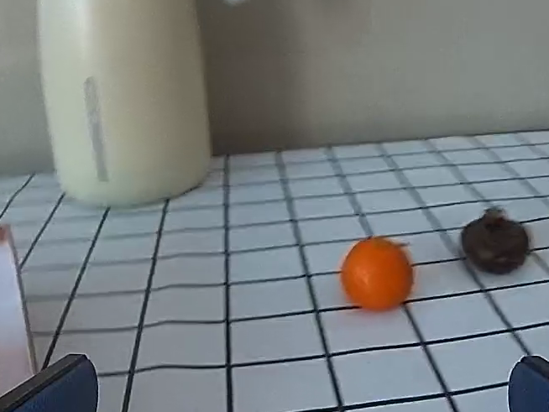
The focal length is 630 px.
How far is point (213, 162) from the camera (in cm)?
58.1
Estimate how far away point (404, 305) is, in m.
0.338
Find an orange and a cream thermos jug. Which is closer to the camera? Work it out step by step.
Orange: pixel (378, 272), depth ≈ 32.3 cm
Cream thermos jug: pixel (121, 55), depth ≈ 44.5 cm
Compare the depths: 32.3 < 44.5
Answer: orange
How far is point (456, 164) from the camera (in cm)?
54.2
